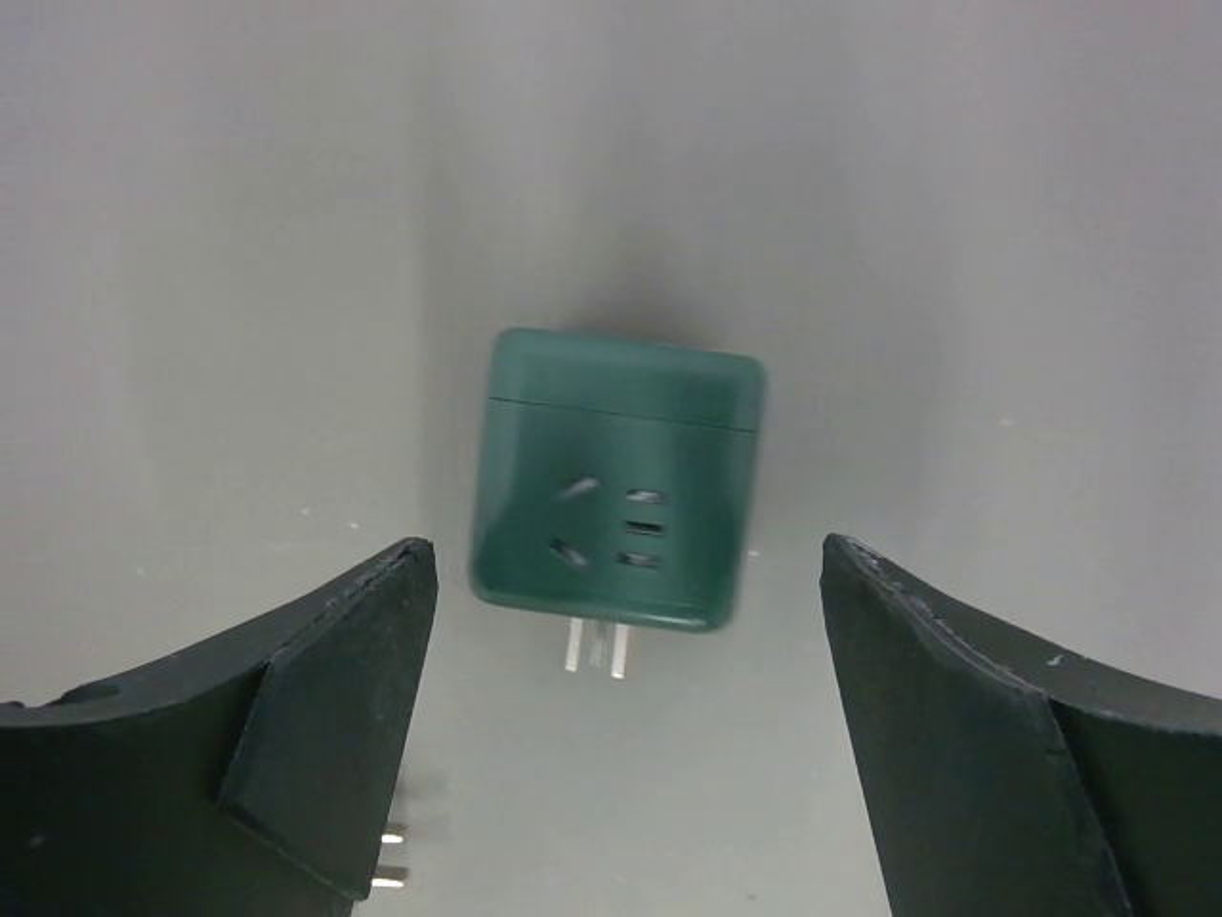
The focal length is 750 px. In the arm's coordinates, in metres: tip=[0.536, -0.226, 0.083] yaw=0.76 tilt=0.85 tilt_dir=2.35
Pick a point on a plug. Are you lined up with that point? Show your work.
Plug: pixel (617, 453)
Going straight down, the gripper lands at: (627, 549)
Offset right in the image ~ -0.002 m
Offset up in the image ~ 0.021 m
Image right, in the arm's axes = (cos(yaw), sin(yaw)) = (cos(0.76), sin(0.76)) = (0.725, 0.689)
Image up, in the arm's axes = (-sin(yaw), cos(yaw)) = (-0.689, 0.725)
Move = offset right * image right + offset up * image up = -0.002 * (0.725, 0.689) + 0.021 * (-0.689, 0.725) = (-0.016, 0.014) m
Goal = tip + move = (0.536, -0.226) + (-0.016, 0.014) = (0.520, -0.212) m
Distance to move = sqrt((-0.016)**2 + 0.014**2) = 0.021 m
Lined up (within 0.02 m)? 0.021 >= 0.02, so no
